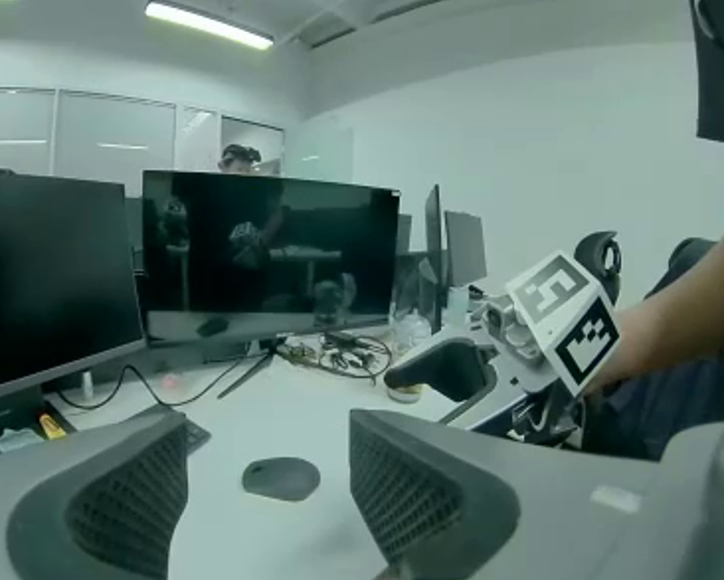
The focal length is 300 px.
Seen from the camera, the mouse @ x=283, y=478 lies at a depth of 0.38 m.
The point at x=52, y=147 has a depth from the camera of 1.47 m.
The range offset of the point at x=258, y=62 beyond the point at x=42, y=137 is 1.53 m.
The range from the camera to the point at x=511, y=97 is 2.37 m.
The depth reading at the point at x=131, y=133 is 2.04 m.
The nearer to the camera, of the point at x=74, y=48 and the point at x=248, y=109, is the point at x=74, y=48.
